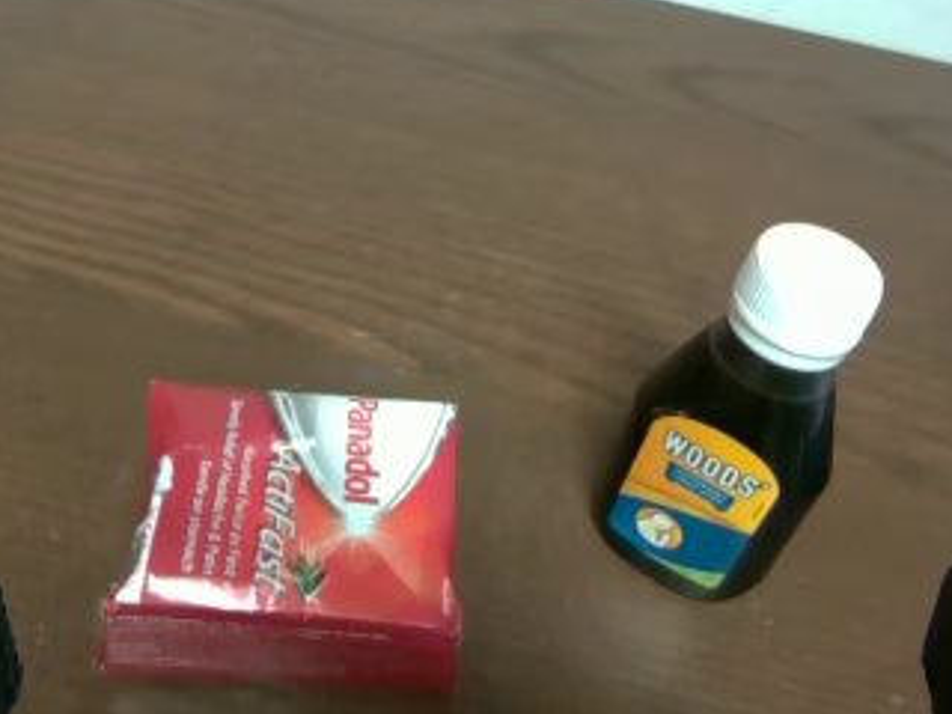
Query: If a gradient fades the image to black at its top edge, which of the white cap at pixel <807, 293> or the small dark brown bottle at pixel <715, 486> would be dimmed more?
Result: The white cap
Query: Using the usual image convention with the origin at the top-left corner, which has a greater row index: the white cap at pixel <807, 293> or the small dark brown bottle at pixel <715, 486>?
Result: The small dark brown bottle
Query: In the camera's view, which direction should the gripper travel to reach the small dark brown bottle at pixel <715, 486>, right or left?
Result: Right
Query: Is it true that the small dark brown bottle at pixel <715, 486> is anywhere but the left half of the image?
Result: Yes
